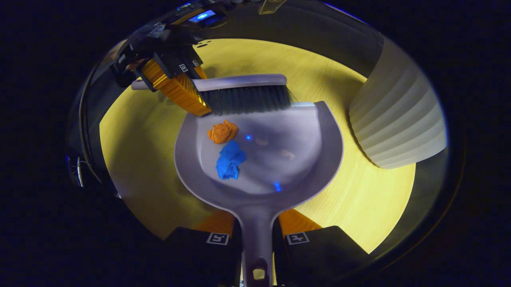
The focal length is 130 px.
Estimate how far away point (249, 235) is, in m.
0.077
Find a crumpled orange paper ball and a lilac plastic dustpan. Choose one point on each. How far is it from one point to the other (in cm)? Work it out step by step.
Crumpled orange paper ball: pixel (222, 132), depth ≈ 17.0 cm
Lilac plastic dustpan: pixel (296, 159), depth ≈ 15.8 cm
Difference in the image plane ≈ 10.6 cm
Depth difference = 17.0 - 15.8 = 1.2 cm
Total distance = √(difference in the image plane² + depth difference²) = √(10.6² + 1.2²) = 10.7 cm
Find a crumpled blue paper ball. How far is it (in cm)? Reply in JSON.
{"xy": [230, 160], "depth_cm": 16.1}
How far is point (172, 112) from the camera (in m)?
0.215
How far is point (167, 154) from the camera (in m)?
0.184
